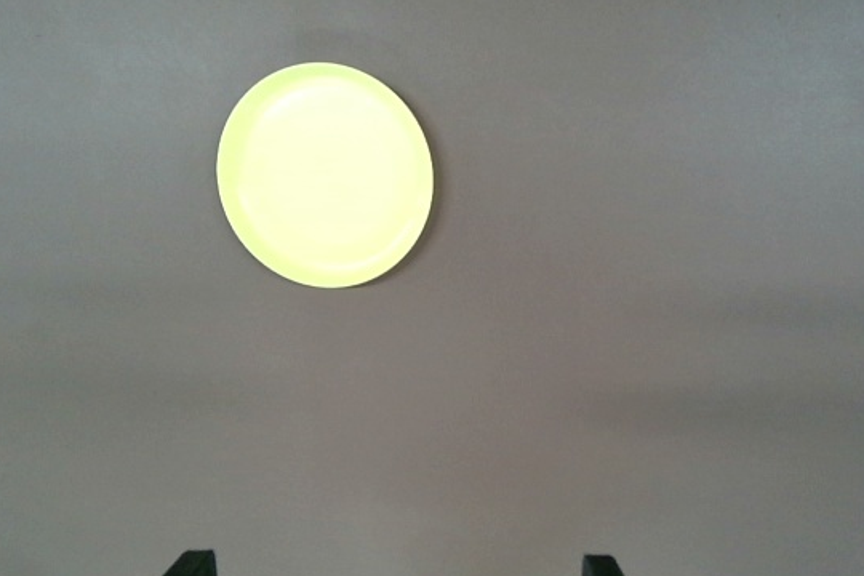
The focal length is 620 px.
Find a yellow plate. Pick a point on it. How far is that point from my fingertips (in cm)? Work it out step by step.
Where the fingertips would meet: pixel (406, 570), depth ~ 16.4 cm
Yellow plate: pixel (324, 165), depth ~ 53.3 cm
Ahead = object depth - fingertip depth = 53.3 - 16.4 = 36.9 cm
Right of the fingertips ~ -9.5 cm
Down from the fingertips ~ -21.4 cm
Distance = sqrt(ahead**2 + right**2 + down**2) = sqrt(36.9**2 + (-9.5)**2 + (-21.4)**2) = 43.7 cm
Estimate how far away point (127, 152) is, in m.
0.54
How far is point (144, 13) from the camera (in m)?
0.51
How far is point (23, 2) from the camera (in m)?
0.51
